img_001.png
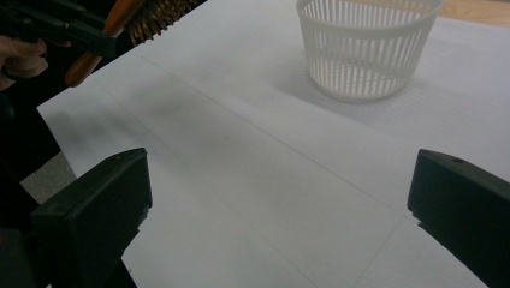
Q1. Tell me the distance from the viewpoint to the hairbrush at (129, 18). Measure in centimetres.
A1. 22.4

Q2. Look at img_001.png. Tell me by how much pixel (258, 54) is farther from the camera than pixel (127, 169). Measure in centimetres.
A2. 34.1

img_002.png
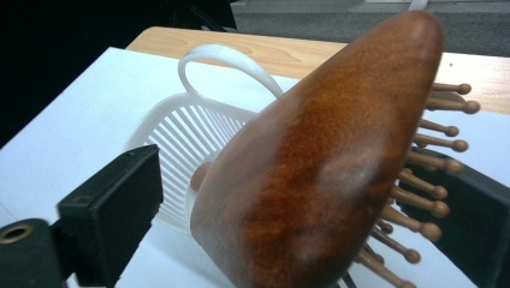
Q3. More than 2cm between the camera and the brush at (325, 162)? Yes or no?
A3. yes

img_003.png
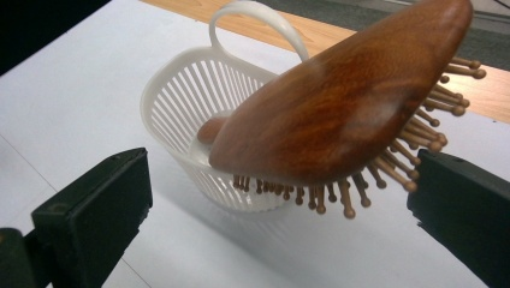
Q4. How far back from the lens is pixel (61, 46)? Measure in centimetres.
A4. 42.2

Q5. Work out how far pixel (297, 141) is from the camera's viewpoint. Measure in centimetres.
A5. 7.4

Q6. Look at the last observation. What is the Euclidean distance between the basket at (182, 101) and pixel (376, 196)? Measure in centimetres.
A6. 19.4

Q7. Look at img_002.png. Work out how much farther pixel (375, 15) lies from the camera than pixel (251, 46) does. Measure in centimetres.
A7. 86.5

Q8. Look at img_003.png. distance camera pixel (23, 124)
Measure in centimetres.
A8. 34.0

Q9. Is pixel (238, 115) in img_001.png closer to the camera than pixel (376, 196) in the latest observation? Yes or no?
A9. no

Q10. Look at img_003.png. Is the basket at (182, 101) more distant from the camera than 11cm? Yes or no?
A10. yes

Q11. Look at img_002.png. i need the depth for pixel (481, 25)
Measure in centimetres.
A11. 110.8

